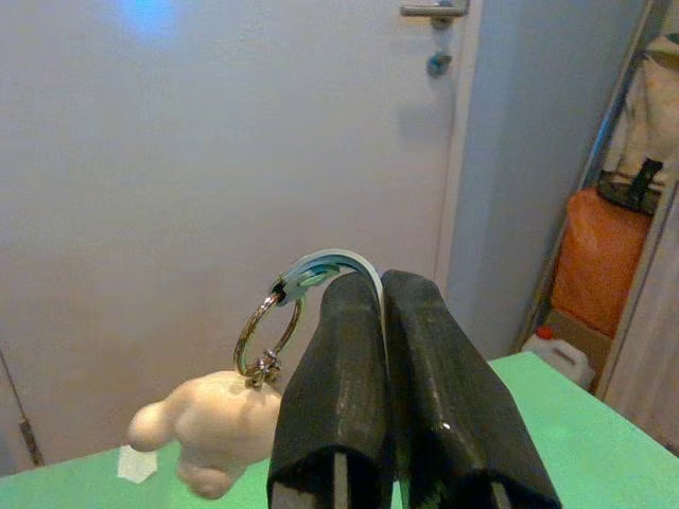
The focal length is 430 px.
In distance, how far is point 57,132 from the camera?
601 mm

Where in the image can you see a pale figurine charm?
(210,427)

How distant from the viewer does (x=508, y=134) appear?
91.2cm

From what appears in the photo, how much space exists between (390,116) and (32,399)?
79.6 centimetres

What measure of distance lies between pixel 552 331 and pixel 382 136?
2.134 ft

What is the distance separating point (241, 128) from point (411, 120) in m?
0.321

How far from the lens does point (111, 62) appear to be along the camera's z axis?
595 millimetres

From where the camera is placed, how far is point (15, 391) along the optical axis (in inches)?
27.93

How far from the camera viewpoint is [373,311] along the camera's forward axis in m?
0.082

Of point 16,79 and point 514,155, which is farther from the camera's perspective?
point 514,155

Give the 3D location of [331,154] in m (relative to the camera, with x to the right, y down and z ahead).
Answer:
(-0.021, -0.185, 0.779)

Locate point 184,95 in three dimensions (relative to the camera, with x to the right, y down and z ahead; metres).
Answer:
(-0.241, -0.243, 0.647)

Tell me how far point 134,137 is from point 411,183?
0.505 m

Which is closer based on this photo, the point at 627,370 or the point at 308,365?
the point at 308,365

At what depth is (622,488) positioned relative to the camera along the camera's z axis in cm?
38.1

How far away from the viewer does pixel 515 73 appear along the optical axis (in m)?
0.864

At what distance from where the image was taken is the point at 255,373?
0.422 ft

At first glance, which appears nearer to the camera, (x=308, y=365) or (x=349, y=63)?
(x=308, y=365)
